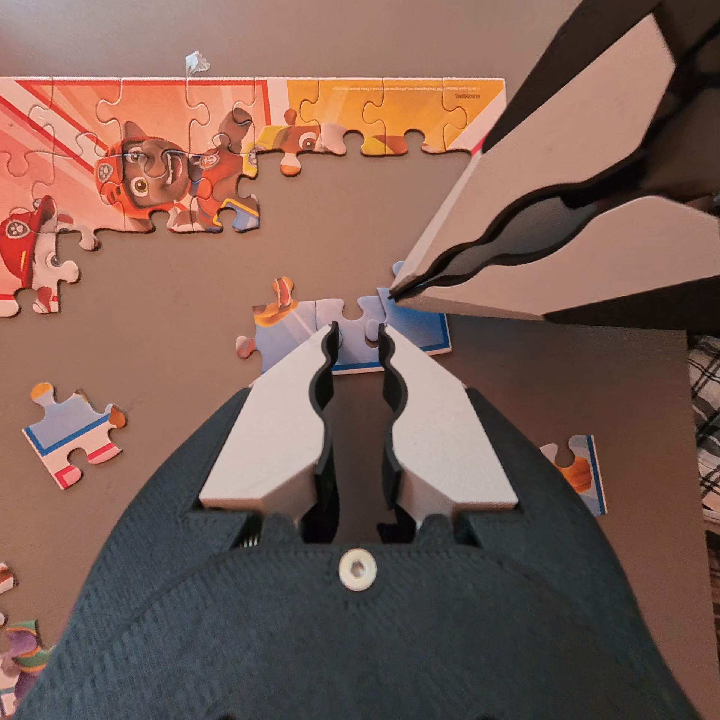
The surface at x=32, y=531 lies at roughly 14.7 cm from the camera.
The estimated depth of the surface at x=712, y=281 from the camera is 7.6 cm.
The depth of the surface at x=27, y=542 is 14.7 cm.
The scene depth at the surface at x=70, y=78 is 15.0 cm.
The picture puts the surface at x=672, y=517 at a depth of 16.2 cm.
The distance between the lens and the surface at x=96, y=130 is 15.1 cm.
